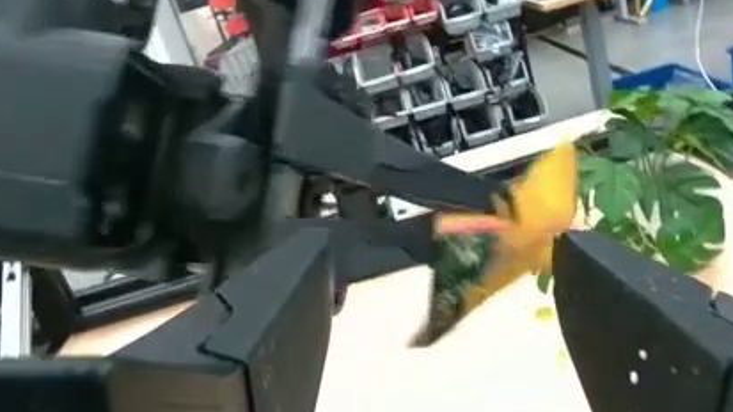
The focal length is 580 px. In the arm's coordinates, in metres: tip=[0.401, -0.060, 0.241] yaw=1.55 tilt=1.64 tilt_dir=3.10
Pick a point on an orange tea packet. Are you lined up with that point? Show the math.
Orange tea packet: at (488, 247)
Where the gripper would land if lowered vertically: below the picture
Gap right in the picture ~ 0.009 m
Gap up in the picture ~ 0.041 m
Picture right, in the arm's axes = (cos(yaw), sin(yaw)) = (cos(1.55), sin(1.55)) = (0.021, 1.000)
Picture up, in the arm's axes = (-sin(yaw), cos(yaw)) = (-1.000, 0.021)
Move = gap right * picture right + gap up * picture up = 0.009 * (0.021, 1.000) + 0.041 * (-1.000, 0.021) = (-0.041, 0.010) m
New position = tip + move = (0.401, -0.060) + (-0.041, 0.010) = (0.360, -0.050) m
Length of the move = sqrt((-0.041)**2 + 0.010**2) = 0.042 m
Lined up (within 0.02 m)? 0.042 >= 0.02, so no
